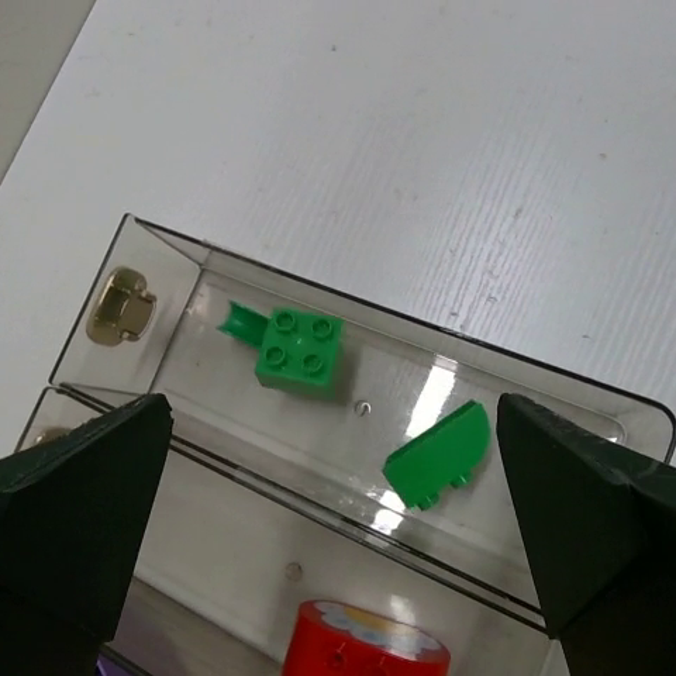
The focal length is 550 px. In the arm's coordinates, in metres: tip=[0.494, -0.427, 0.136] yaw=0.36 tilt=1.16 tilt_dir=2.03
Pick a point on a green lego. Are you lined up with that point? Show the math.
Green lego: at (441, 457)
Where the gripper would land if lowered vertically: (395, 439)
Error right in the image: about 0.023 m
Error up in the image: about -0.011 m
Image right, in the arm's axes = (cos(yaw), sin(yaw)) = (cos(0.36), sin(0.36)) = (0.936, 0.352)
Image up, in the arm's axes = (-sin(yaw), cos(yaw)) = (-0.352, 0.936)
Move = error right * image right + error up * image up = 0.023 * (0.936, 0.352) + (-0.011) * (-0.352, 0.936) = (0.025, -0.002) m
Goal = tip + move = (0.494, -0.427) + (0.025, -0.002) = (0.519, -0.429) m
Distance to move = sqrt(0.025^2 + (-0.002)^2) = 0.025 m
Lined up (within 0.02 m)? 0.025 >= 0.02, so no
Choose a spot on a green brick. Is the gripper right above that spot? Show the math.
Green brick: at (297, 362)
Where the gripper would land if lowered vertically: (395, 439)
Error right in the image: about -0.035 m
Error up in the image: about 0.030 m
Image right, in the arm's axes = (cos(yaw), sin(yaw)) = (cos(0.36), sin(0.36)) = (0.936, 0.352)
Image up, in the arm's axes = (-sin(yaw), cos(yaw)) = (-0.352, 0.936)
Move = error right * image right + error up * image up = -0.035 * (0.936, 0.352) + 0.030 * (-0.352, 0.936) = (-0.043, 0.016) m
Goal = tip + move = (0.494, -0.427) + (-0.043, 0.016) = (0.451, -0.411) m
Distance to move = sqrt((-0.043)^2 + 0.016^2) = 0.046 m
Lined up (within 0.02 m)? 0.046 >= 0.02, so no
